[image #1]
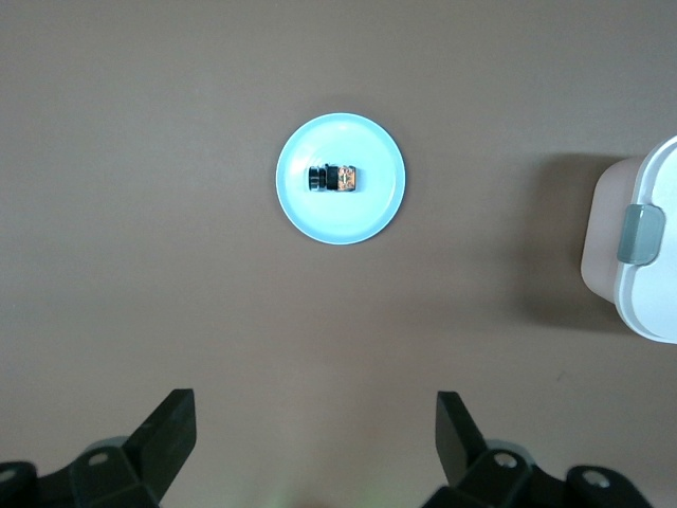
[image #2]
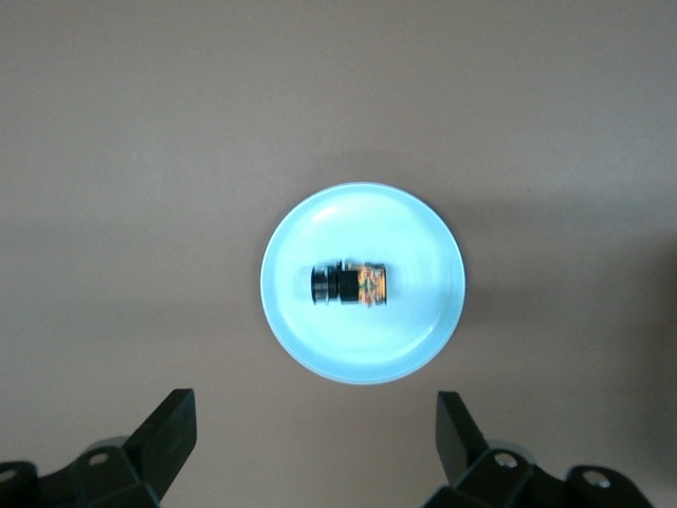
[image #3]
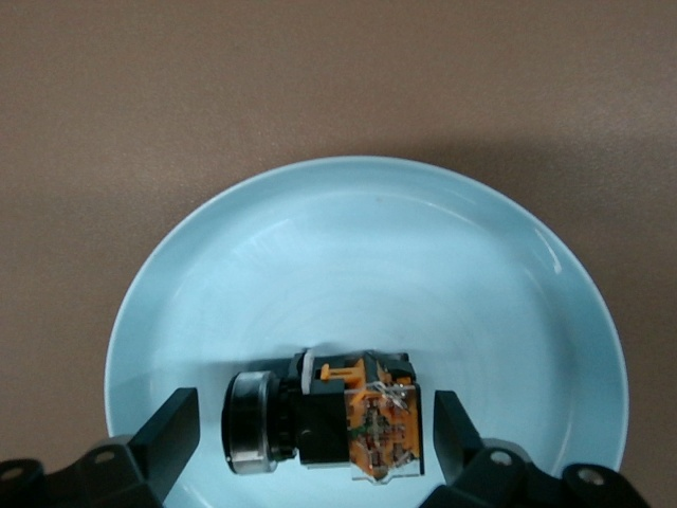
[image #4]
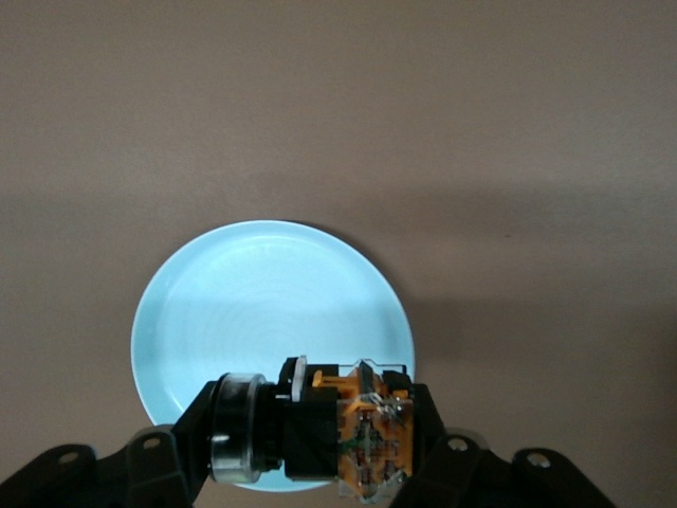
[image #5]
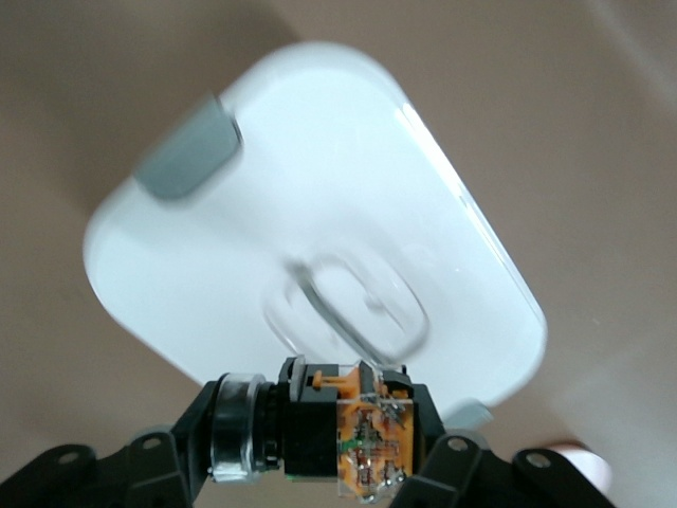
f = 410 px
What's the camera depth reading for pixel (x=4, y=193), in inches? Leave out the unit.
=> 14.4
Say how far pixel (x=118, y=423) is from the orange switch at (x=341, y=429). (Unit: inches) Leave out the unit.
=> 18.8
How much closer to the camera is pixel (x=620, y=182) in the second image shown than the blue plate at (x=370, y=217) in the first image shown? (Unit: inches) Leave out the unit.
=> 9.6
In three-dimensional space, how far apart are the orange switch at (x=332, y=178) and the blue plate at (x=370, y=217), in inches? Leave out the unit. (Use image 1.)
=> 3.2
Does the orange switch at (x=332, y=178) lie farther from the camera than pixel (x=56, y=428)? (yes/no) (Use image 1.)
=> No.
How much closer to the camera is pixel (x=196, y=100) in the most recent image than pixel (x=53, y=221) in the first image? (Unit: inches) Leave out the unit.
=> 11.0
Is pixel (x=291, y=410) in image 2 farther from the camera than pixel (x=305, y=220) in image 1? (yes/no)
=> No.
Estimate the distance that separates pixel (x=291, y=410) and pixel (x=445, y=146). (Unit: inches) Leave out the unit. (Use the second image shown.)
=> 11.7
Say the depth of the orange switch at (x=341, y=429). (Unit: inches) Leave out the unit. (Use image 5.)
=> 4.9
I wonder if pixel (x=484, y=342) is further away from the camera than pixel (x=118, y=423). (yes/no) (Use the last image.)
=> No.
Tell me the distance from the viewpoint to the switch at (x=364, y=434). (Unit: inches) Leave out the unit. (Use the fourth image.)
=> 4.9
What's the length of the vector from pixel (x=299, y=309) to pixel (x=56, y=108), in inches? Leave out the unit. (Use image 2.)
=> 11.8
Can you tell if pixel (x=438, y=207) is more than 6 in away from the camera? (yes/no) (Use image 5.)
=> Yes.
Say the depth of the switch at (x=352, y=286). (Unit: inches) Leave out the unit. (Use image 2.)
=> 14.2
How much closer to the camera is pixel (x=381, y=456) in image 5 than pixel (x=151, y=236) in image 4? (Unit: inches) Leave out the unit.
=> 6.0
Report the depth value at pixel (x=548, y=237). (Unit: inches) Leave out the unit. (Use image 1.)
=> 23.6
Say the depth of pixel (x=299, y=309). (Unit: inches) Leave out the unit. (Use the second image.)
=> 15.4
